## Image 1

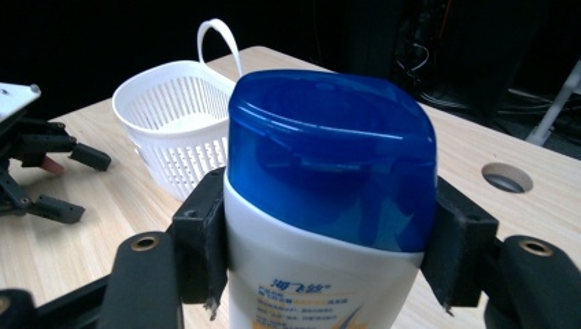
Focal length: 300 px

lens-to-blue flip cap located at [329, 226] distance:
65 millimetres
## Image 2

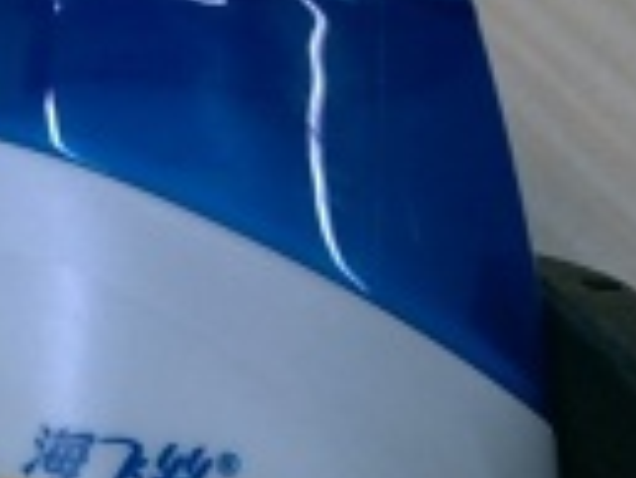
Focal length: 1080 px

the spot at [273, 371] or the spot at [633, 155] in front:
the spot at [273, 371]
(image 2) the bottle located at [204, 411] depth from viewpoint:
72 millimetres
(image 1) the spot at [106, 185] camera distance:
357 millimetres
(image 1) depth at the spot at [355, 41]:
1353 millimetres
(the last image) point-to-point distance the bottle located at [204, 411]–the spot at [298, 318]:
9 millimetres
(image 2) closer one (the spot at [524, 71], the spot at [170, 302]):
the spot at [170, 302]
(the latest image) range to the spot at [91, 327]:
72 millimetres
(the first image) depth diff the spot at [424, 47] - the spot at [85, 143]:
1112 millimetres
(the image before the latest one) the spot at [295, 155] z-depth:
61 millimetres
